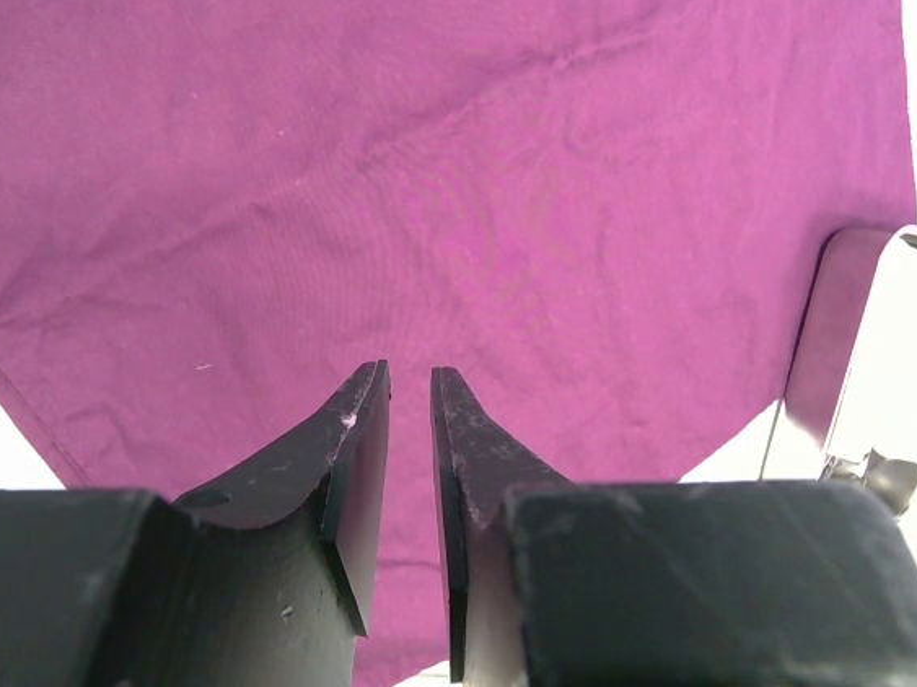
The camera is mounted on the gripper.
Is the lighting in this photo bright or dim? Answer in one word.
Bright
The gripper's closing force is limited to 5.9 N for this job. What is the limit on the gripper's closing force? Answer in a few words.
5.9 N
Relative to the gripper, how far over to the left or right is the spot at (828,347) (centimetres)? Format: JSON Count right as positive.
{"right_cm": 29}
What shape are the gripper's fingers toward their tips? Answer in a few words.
Tapered, narrowing toward the tips
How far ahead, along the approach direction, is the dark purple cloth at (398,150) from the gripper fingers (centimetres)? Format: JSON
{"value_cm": 18}
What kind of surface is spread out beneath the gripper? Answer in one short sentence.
A slightly wrinkled purple cloth is spread over a white surface.
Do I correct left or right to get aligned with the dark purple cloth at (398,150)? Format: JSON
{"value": "left"}
